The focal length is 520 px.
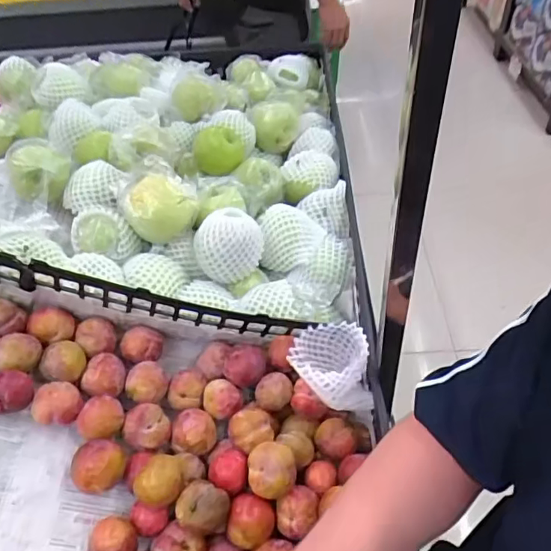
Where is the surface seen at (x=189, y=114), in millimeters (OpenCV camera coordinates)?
(-142, -266, 867)

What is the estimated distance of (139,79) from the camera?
905 millimetres

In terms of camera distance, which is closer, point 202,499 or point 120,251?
point 202,499

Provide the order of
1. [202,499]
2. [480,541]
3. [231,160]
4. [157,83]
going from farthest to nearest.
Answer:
[157,83] > [231,160] > [202,499] > [480,541]

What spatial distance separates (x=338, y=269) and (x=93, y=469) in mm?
369

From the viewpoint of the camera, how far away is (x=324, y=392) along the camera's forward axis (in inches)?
20.34

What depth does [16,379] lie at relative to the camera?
49.8 centimetres

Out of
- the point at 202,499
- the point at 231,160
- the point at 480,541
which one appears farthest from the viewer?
the point at 231,160

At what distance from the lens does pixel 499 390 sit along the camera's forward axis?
344mm

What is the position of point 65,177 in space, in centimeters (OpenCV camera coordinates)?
(-27.0, -12.5, 67.2)

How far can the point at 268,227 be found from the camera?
675 mm

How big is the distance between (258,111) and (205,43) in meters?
1.594

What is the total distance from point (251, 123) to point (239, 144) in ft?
0.266

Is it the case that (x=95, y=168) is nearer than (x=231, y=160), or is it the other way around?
(x=95, y=168)

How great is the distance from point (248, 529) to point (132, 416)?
15.7 cm

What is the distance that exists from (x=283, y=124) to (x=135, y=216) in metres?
0.351

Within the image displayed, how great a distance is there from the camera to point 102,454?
484mm

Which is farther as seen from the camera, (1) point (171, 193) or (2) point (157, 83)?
(2) point (157, 83)

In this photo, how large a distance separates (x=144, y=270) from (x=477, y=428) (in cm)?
40.8

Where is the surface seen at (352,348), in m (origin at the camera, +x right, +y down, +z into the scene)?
(0.086, 0.081, 0.582)

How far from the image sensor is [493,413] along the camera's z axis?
0.346m

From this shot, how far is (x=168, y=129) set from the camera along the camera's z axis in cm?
82.6

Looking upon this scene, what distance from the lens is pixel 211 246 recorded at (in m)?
0.614
